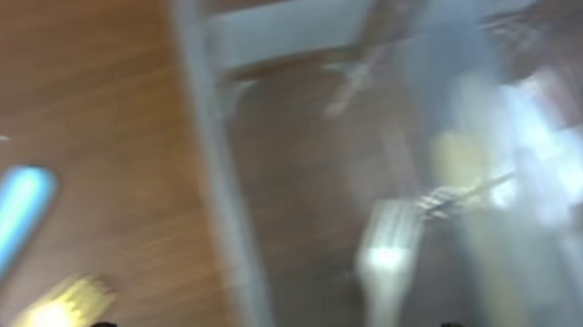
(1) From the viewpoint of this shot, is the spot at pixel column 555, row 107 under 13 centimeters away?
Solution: No.
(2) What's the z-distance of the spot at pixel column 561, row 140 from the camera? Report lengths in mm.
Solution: Somewhere near 305 millimeters.
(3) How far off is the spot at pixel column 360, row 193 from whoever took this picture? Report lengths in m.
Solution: 0.279 meters, roughly.
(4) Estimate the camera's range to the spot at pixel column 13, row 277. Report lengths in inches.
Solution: I'd say 9.6 inches.
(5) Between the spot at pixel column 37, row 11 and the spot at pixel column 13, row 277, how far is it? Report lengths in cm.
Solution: Looks like 17.5 centimeters.
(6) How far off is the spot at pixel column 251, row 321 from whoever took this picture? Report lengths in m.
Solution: Roughly 0.253 meters from the viewpoint.
